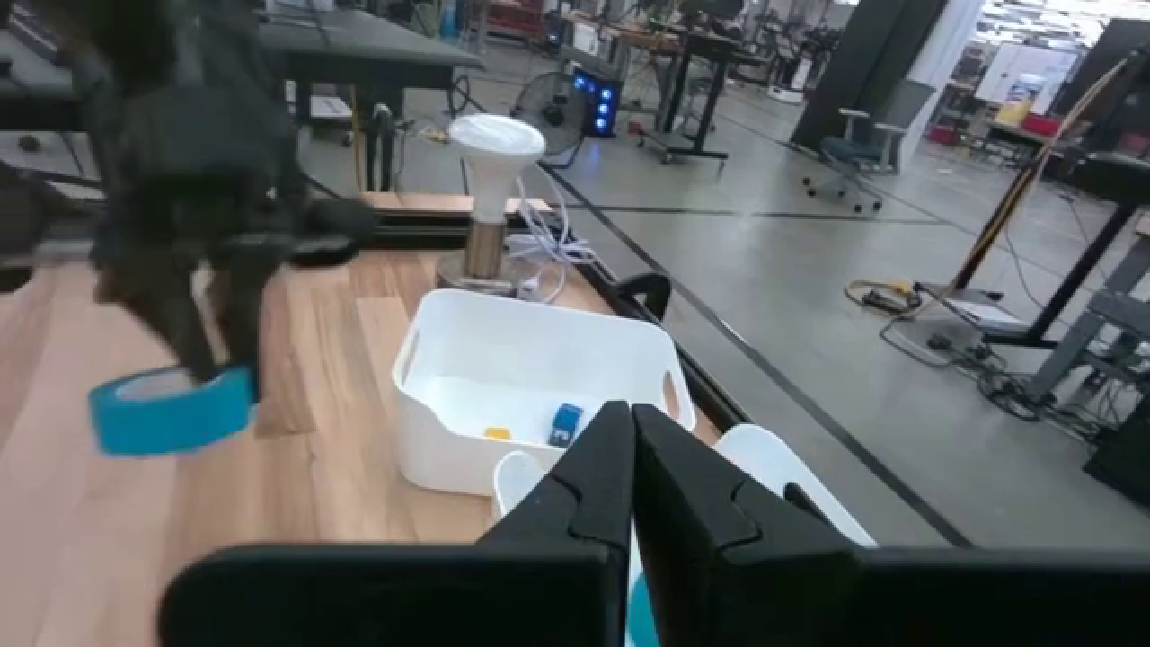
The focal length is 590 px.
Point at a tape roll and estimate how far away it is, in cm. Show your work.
Pixel: (157, 414)
Endpoints: (166, 370), (177, 452)
Apparent size = √((177 - 166)² + (452 - 370)²) = 83 px
True size ≈ 3.9 cm
Depth = focal length · true size / apparent size = 590 · 3.9 / 83 = 27.7 cm
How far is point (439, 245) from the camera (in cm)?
70.8
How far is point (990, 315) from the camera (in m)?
3.33
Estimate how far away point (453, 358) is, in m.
0.48
